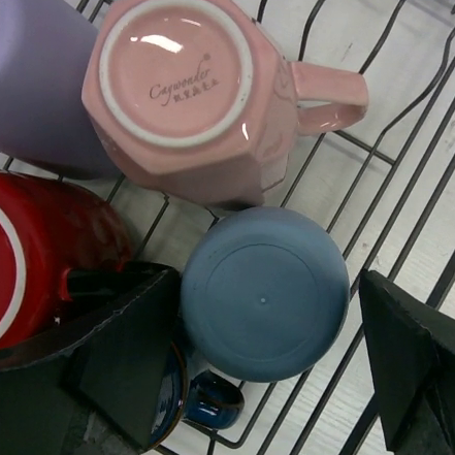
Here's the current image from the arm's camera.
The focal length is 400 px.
To have a horizontal scan of the image reach the pink mug at column 191, row 95 before the lavender tumbler, should it begin at the left or right edge? Answer: right
To set a block down between the light blue cup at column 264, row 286 and the red mug at column 26, row 231 in the image, which side of the light blue cup should it go on, left or right? Answer: left
After mirroring the image left-to-right, which would appear higher, the red mug at column 26, row 231 or the pink mug at column 191, row 95? Answer: the pink mug
Would sliding the pink mug at column 191, row 95 leftward in the image start closing the horizontal gap to the lavender tumbler? Answer: yes
From the camera's perspective, if the gripper moves sideways to knock the red mug at column 26, row 231 aside, is the gripper side closest to the red mug at column 26, row 231 its left or right? Answer: left
